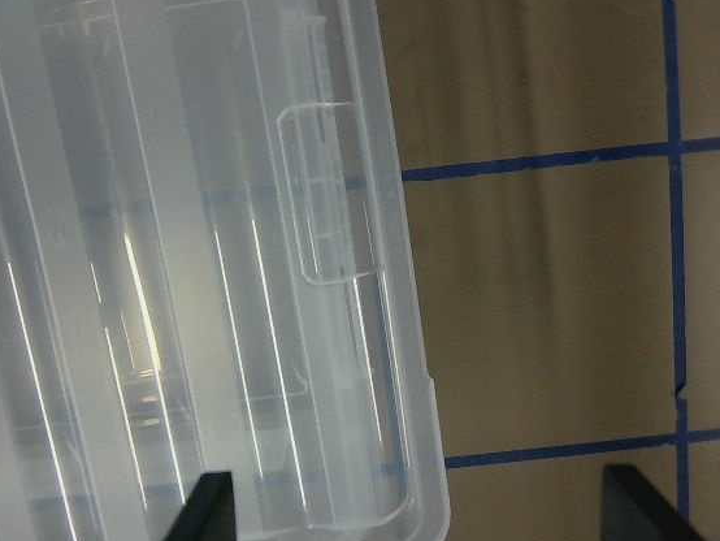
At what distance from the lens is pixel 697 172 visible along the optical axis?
46.6 cm

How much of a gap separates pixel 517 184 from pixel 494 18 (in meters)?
0.12

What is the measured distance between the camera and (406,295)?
297 millimetres

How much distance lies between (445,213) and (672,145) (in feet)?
0.60

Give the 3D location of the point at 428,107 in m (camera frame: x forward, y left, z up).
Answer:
(0.459, -0.052, 0.124)

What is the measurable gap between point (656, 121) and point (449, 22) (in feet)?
0.58

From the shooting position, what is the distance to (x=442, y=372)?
49.3 cm

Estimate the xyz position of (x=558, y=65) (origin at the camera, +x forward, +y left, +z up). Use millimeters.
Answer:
(453, -150, 155)

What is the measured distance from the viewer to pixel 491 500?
51.2 cm

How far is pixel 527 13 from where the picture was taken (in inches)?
17.61

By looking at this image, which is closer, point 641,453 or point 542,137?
point 542,137

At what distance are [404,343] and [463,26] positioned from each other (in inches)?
10.52

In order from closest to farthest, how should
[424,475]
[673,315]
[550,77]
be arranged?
[424,475] → [550,77] → [673,315]

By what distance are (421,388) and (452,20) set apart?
28.5 centimetres

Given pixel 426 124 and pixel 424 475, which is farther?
pixel 426 124

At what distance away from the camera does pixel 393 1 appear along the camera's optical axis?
44.7cm

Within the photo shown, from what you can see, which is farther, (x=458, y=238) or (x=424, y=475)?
(x=458, y=238)

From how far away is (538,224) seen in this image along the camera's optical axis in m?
0.47

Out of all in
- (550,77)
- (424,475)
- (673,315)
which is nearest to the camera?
(424,475)

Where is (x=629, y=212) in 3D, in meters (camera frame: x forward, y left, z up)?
(0.471, -0.212, 0.045)

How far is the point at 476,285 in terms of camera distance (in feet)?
1.58

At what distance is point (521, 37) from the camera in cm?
45.0

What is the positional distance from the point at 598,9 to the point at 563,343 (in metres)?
0.26
